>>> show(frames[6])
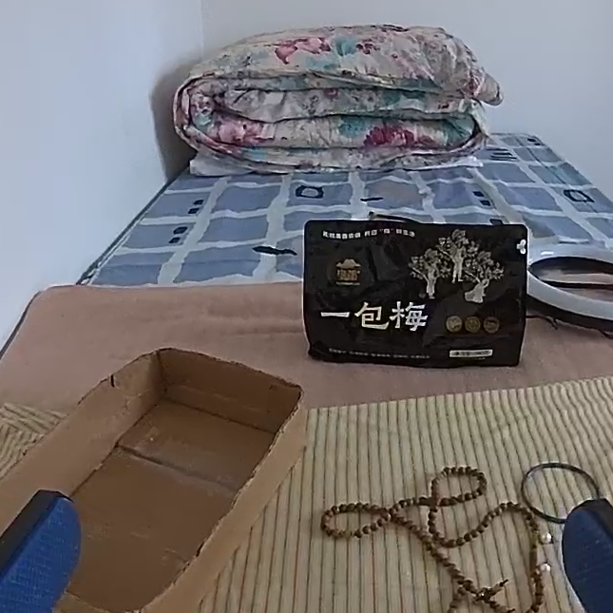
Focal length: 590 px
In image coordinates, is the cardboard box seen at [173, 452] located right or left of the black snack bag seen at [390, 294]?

Left

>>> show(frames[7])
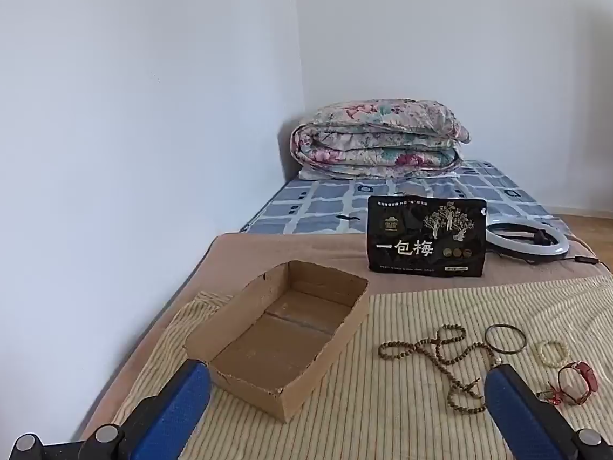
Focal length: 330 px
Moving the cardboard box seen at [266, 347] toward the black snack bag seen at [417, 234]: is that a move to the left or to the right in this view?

Right

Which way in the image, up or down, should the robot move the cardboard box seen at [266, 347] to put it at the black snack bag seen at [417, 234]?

Up

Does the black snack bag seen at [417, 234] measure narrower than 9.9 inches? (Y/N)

Y

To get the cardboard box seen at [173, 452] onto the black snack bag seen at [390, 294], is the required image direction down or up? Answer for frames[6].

Up

